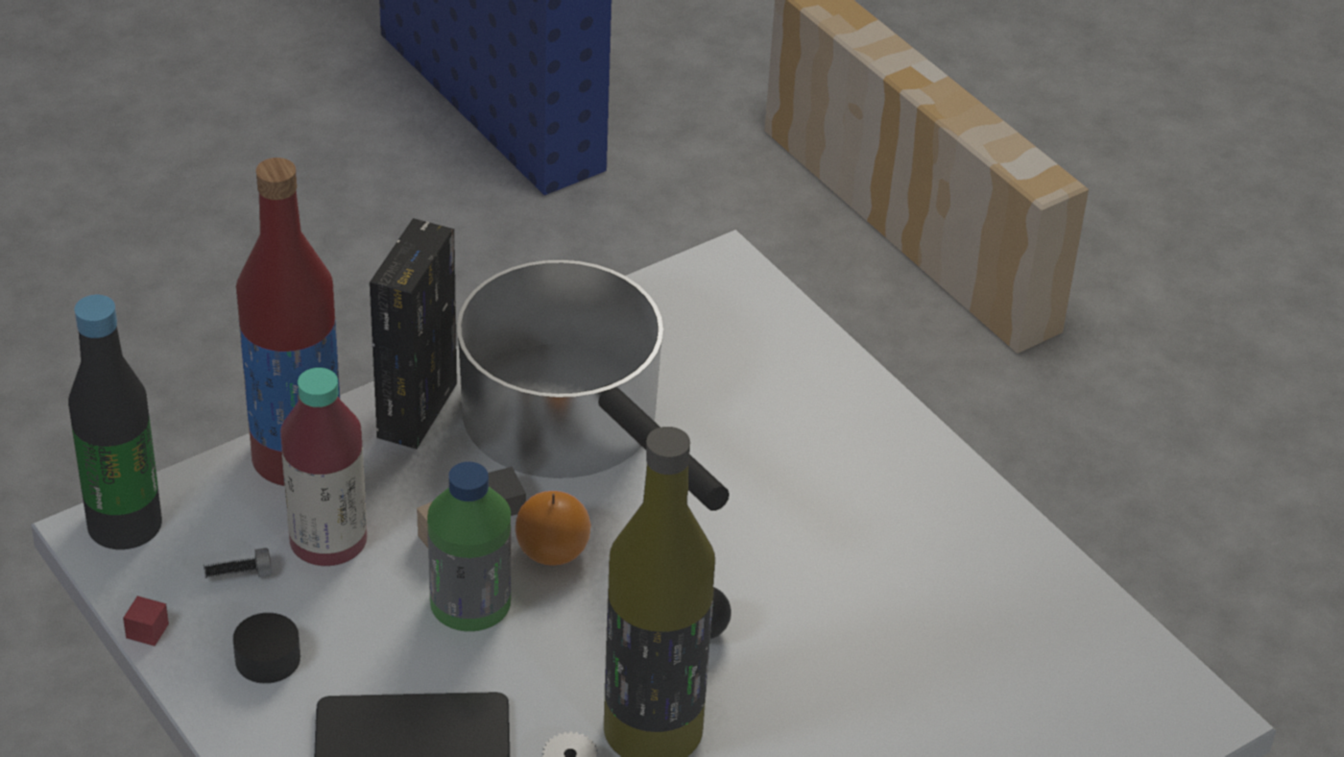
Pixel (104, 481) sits 2.12 metres from the camera.
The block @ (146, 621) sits 2.08 metres from the camera.
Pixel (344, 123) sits 3.78 metres from the camera.
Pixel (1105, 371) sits 3.46 metres from the camera.
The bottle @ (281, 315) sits 2.10 metres from the camera.
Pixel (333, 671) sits 2.09 metres from the camera.
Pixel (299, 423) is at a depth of 2.08 metres.
